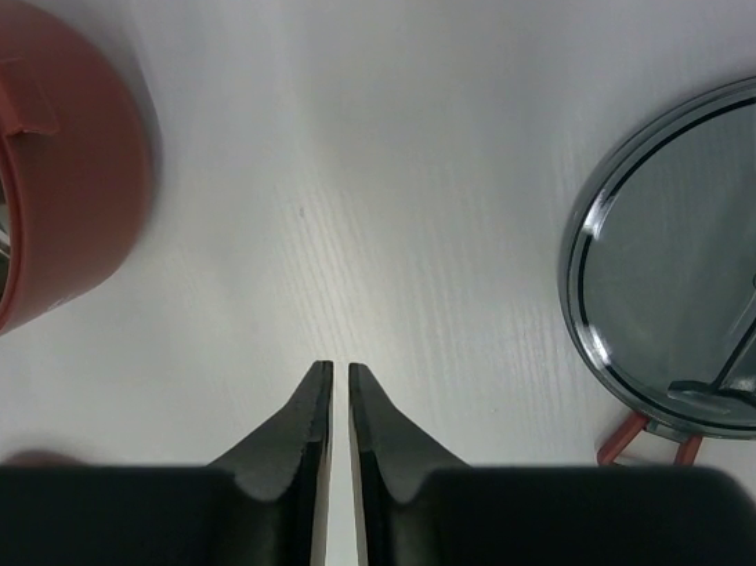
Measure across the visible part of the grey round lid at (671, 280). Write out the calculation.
Physical size ≈ 12.8 cm
Edge pixels: (671, 111), (671, 425)
Size in the image = 425 − 111 = 314 px
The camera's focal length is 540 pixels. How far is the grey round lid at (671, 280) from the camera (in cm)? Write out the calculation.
Depth = focal length × physical size ÷ size in the image = 540 × 12.8 ÷ 314 = 22.0 cm
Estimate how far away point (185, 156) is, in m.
0.26
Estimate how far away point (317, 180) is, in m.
0.25
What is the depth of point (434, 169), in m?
0.23
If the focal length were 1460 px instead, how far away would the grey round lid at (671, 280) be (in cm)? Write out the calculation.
Depth = focal length × physical size ÷ size in the image = 1460 × 12.8 ÷ 314 = 59.5 cm
